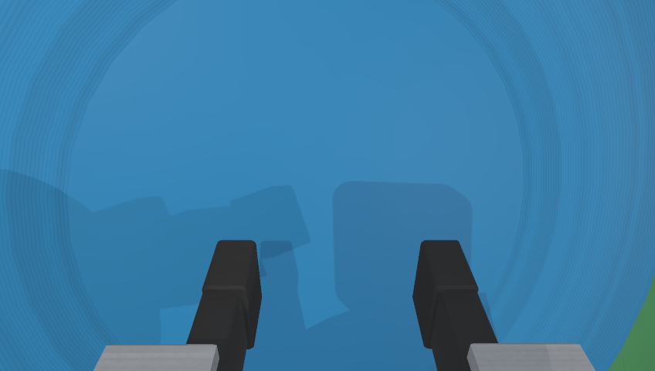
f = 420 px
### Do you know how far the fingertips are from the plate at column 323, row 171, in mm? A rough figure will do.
39 millimeters

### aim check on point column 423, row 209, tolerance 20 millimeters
no

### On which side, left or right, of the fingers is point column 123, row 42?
left

